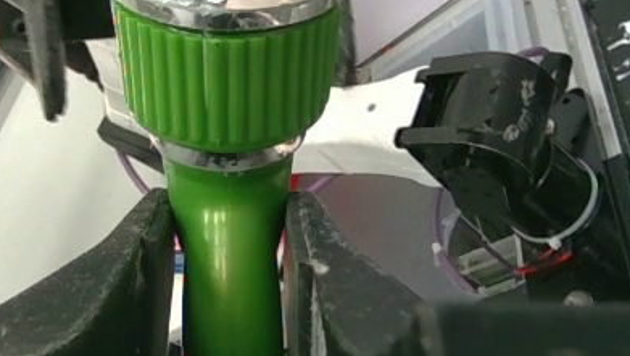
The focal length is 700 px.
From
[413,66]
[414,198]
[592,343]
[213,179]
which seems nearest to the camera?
[592,343]

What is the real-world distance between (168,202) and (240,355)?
0.031m

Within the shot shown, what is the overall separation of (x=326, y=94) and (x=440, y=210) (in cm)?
48.3

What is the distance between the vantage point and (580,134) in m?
0.515

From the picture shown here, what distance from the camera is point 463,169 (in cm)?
40.5

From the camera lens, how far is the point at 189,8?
0.098 meters

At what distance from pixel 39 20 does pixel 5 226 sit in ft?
7.168

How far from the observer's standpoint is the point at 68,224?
227.7 cm

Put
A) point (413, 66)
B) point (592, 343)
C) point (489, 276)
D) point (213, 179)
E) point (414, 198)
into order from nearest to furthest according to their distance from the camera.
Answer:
point (592, 343), point (213, 179), point (489, 276), point (414, 198), point (413, 66)

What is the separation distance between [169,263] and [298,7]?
0.051 meters

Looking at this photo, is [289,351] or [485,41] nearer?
[289,351]

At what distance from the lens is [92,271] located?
3.76 inches

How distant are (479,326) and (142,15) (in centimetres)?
8.2

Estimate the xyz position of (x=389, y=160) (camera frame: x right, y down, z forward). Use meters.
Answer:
(0.047, -0.012, 0.453)

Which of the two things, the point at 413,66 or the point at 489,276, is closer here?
the point at 489,276

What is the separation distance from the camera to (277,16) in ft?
0.333

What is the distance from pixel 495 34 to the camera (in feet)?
2.149

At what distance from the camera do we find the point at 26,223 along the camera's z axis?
220.3cm

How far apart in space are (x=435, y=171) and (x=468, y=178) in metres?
0.025

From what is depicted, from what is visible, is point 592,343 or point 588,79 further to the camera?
point 588,79

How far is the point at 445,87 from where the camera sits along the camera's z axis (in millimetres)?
431

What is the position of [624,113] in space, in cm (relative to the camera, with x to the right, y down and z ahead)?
(21.5, -4.6, 49.9)

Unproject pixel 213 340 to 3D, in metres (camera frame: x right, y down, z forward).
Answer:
(-0.019, 0.030, 0.130)
